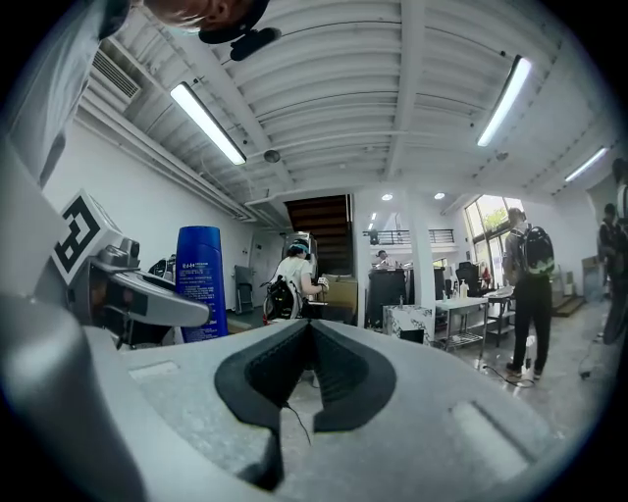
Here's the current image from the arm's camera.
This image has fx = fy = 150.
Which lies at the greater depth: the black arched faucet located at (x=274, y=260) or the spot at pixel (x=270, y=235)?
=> I can't find the black arched faucet in this picture.
Which of these two is further from the camera: the bottle located at (x=200, y=285), the spot at pixel (x=273, y=286)?
=> the spot at pixel (x=273, y=286)
